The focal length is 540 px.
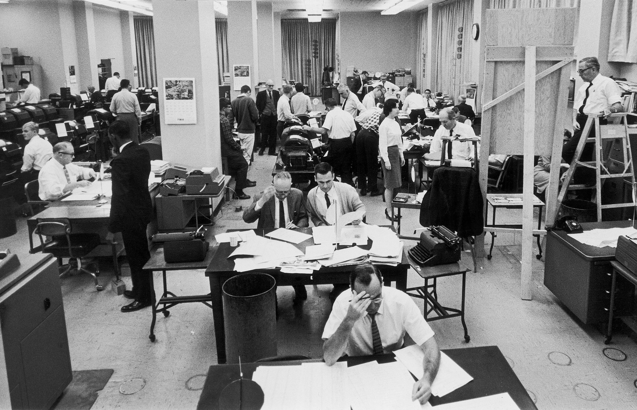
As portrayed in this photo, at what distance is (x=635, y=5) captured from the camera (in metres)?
7.27

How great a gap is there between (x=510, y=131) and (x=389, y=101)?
184 cm

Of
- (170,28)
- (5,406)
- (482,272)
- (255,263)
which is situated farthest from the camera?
(170,28)

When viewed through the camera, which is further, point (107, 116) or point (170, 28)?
point (107, 116)

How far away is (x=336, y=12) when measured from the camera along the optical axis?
21.8m

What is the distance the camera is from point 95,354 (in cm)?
417

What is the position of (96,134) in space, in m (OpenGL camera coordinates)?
(-4.22, 1.33, -10.31)

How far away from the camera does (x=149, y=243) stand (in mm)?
6320

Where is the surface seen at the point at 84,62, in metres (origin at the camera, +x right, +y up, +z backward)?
(-7.40, 4.52, -17.16)

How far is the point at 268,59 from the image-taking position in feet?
53.0

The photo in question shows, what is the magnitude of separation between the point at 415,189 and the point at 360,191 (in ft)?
3.29

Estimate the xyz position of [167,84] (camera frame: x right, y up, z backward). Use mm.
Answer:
(-1923, 1538, -6902)

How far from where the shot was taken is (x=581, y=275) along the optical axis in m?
4.31

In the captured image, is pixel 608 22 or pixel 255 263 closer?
pixel 255 263

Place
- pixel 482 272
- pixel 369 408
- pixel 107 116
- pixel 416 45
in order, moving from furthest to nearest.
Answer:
pixel 416 45 → pixel 107 116 → pixel 482 272 → pixel 369 408

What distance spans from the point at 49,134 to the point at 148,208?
549 centimetres

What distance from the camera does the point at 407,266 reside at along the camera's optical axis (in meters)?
3.75

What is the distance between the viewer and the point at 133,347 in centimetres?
427

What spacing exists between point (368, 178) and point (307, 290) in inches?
139

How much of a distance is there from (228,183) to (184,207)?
265cm

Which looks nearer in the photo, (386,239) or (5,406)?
(5,406)

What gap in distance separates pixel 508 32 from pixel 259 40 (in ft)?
40.2

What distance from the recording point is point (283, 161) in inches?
304
